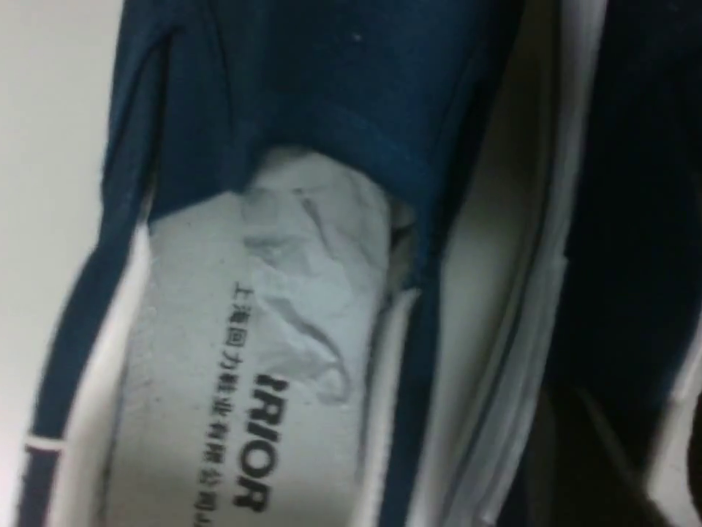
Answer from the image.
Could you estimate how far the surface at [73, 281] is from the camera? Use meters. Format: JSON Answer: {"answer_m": 0.189}
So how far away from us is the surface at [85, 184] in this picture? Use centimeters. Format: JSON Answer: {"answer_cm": 18.9}
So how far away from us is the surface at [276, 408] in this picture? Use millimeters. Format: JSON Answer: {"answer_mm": 168}
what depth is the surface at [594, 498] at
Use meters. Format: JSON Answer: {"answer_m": 0.083}
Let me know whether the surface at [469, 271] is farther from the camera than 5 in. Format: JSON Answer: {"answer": true}
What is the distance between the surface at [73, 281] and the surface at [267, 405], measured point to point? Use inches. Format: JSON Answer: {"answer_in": 2.7}
